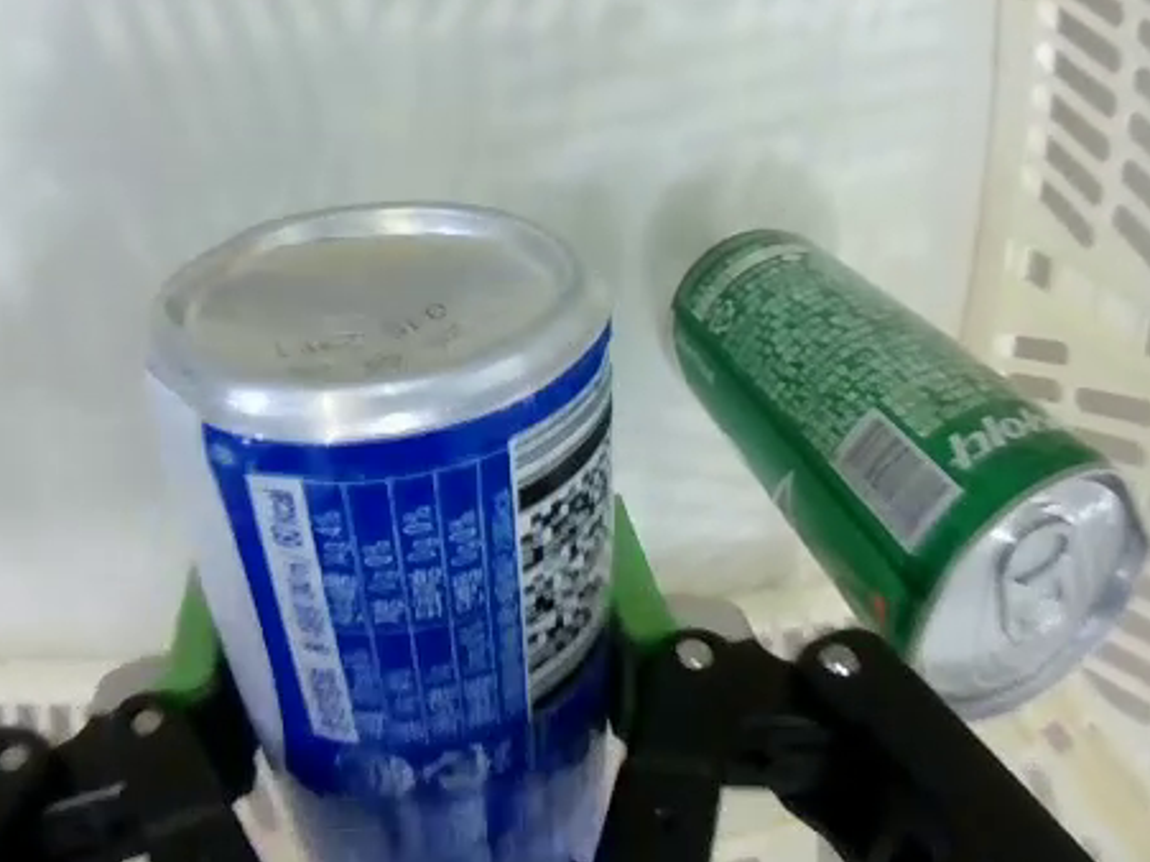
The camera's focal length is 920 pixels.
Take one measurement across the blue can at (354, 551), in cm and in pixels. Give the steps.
Real size ≈ 4.9 cm
Edges: (199, 560), (614, 538)
Size in pixels = √((614 − 199)² + (560 − 538)²) = 416 px
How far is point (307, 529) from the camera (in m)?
0.091
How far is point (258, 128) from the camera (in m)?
0.213
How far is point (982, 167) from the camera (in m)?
0.236
